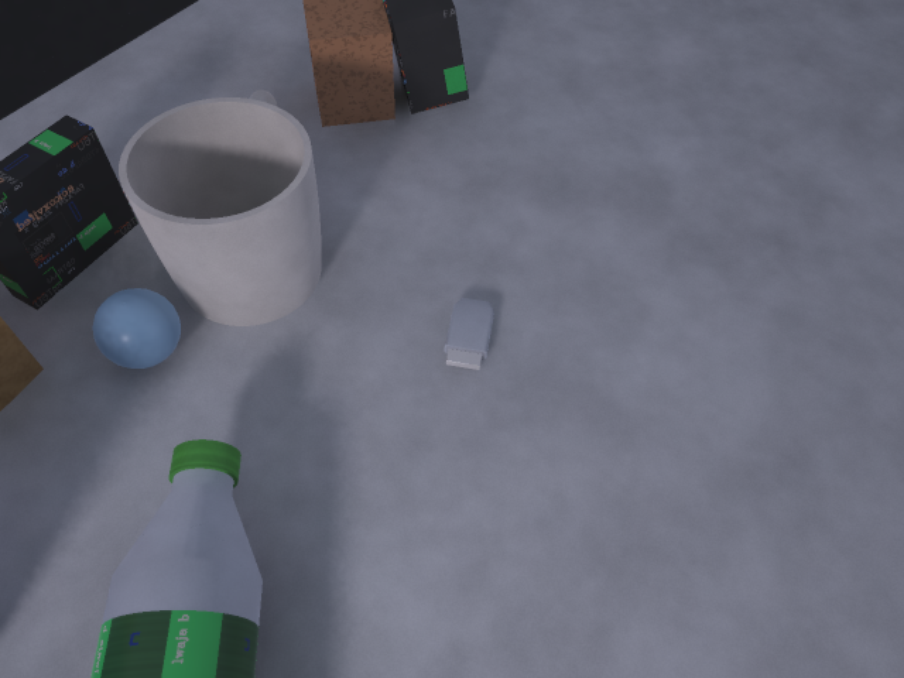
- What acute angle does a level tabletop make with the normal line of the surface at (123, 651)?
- ~68 deg.
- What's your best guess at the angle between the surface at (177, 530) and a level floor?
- ~24 deg.
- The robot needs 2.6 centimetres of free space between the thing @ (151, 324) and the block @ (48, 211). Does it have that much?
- Yes.
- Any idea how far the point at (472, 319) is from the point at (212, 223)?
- ~14.9 centimetres.
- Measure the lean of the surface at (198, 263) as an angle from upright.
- ~2 deg.
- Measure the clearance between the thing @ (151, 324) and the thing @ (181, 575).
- ~6.5 centimetres.
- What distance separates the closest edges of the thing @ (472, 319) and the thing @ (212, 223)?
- ~8.3 centimetres.
